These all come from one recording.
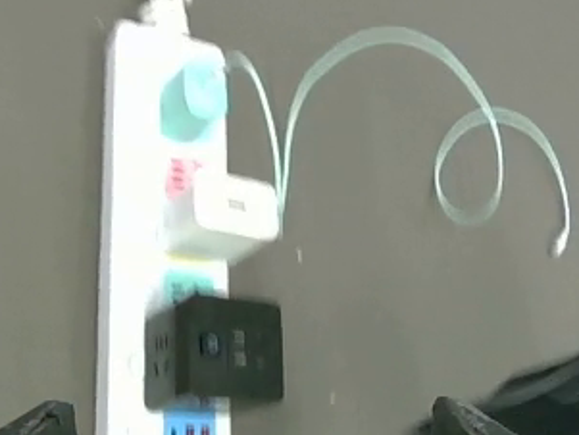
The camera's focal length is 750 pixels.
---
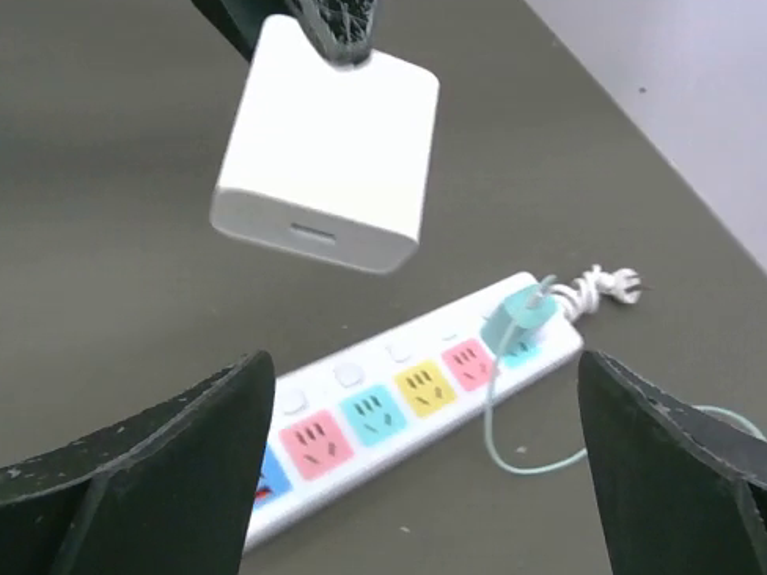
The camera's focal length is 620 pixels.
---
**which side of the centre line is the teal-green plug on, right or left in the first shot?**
Left

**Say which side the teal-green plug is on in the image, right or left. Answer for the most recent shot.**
Right

